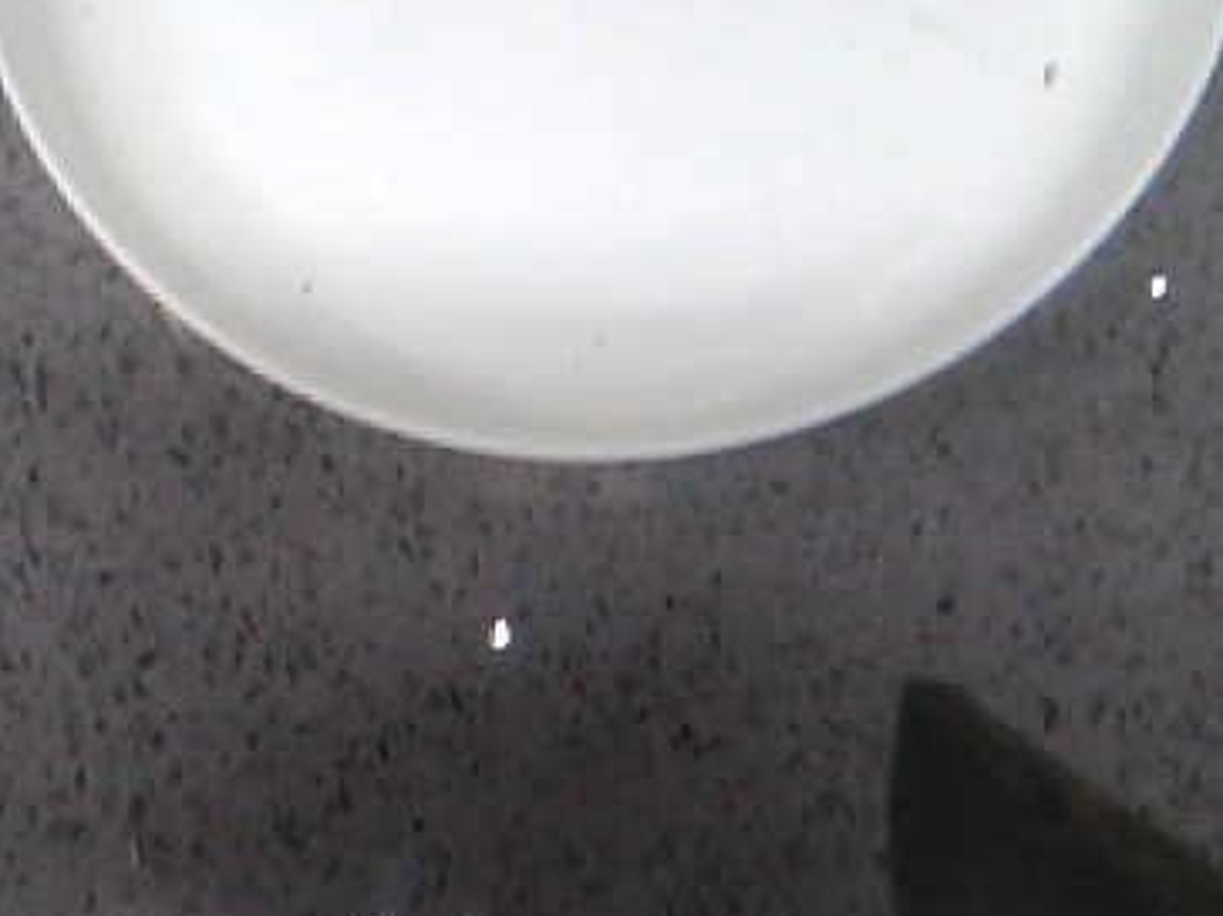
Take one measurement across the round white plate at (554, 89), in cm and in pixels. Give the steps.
True size ≈ 16.3 cm
Edges: (8, 92), (1197, 92)
Apparent size = 1197 − 8 = 1189 px
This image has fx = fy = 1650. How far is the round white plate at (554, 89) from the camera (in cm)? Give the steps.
Depth = focal length × true size / apparent size = 1650 × 16.3 / 1189 = 22.6 cm
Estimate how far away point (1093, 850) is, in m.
0.09
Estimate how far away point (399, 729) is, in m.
0.23
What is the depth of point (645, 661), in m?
0.23
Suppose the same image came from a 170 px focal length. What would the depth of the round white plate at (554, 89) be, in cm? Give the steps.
Depth = focal length × true size / apparent size = 170 × 16.3 / 1189 = 2.3 cm
